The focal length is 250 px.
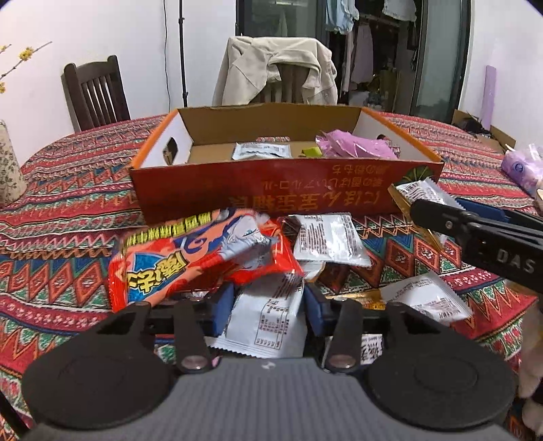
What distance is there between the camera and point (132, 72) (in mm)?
1009

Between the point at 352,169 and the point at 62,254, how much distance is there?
31.2 cm

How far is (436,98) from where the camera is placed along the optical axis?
78.80 inches

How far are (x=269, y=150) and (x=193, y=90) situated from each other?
5.153 feet

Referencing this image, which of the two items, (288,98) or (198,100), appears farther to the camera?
(198,100)

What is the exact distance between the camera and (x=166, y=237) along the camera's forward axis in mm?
181

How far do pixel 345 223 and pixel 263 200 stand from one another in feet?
0.259

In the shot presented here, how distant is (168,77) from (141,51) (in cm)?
39.0

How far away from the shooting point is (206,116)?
0.382 meters

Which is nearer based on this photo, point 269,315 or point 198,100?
point 269,315

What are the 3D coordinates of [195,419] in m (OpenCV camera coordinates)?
(-0.015, 0.039, 0.039)

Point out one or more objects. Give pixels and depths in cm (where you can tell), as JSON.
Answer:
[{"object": "big red bag", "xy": [190, 261], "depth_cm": 16.2}, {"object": "open orange cardboard box", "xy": [272, 190], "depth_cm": 22.8}, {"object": "silver snack packet", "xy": [272, 319], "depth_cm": 13.1}, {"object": "purple tissue pack", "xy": [523, 166]}]

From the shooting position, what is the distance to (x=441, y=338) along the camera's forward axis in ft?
0.193

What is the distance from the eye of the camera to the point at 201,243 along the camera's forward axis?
173 millimetres

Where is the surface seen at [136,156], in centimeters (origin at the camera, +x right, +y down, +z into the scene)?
(-12.7, -6.7, 21.3)

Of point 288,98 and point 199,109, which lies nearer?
point 199,109

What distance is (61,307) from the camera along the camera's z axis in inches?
6.25

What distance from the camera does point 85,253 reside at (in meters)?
0.209
